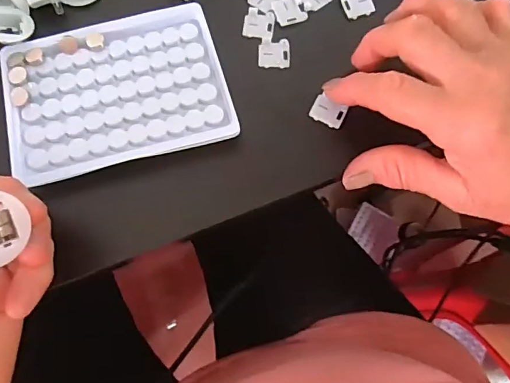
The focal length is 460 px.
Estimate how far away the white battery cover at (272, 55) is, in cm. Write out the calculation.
Edges: (257, 53), (290, 53)
Actual size ≈ 2.1 cm
Apparent size = 290 - 257 = 33 px
Distance = focal length × actual size / apparent size = 460 × 2.1 / 33 = 29.3 cm
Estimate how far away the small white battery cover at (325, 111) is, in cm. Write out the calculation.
Edges: (313, 103), (344, 119)
Actual size ≈ 2.2 cm
Apparent size = √((344 - 313)² + (119 - 103)²) = 35 px
Distance = focal length × actual size / apparent size = 460 × 2.2 / 35 = 28.9 cm
